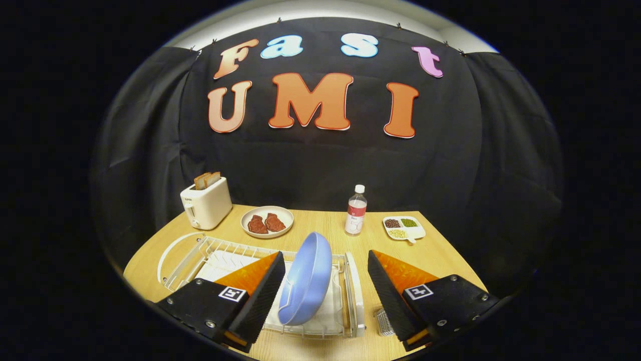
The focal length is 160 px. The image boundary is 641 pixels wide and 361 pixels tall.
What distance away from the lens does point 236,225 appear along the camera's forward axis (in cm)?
51.4

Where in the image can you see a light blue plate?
(306, 278)

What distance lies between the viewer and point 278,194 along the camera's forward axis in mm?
734

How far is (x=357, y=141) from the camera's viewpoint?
24.67 inches

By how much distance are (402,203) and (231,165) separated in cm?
84.9

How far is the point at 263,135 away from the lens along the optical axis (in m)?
0.64

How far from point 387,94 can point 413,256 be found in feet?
2.24

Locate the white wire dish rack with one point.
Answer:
[210,250]

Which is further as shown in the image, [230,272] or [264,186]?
[264,186]

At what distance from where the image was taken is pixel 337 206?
73.4cm

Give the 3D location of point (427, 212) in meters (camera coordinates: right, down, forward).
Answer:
(0.515, 0.148, 0.707)

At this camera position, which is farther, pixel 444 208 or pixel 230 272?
pixel 444 208

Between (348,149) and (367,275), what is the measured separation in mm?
519

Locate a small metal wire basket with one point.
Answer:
(384, 322)

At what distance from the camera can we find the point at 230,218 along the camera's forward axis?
55.4cm

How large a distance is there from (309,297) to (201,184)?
0.55 m

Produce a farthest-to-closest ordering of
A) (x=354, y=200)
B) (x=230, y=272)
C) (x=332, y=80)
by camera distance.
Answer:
1. (x=332, y=80)
2. (x=354, y=200)
3. (x=230, y=272)

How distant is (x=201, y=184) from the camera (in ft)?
1.48

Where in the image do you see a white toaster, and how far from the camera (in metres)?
[206, 204], 0.438 metres

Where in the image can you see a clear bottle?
(355, 210)

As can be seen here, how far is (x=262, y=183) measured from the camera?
2.368ft

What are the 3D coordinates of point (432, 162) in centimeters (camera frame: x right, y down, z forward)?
(49.0, -13.2, 62.7)
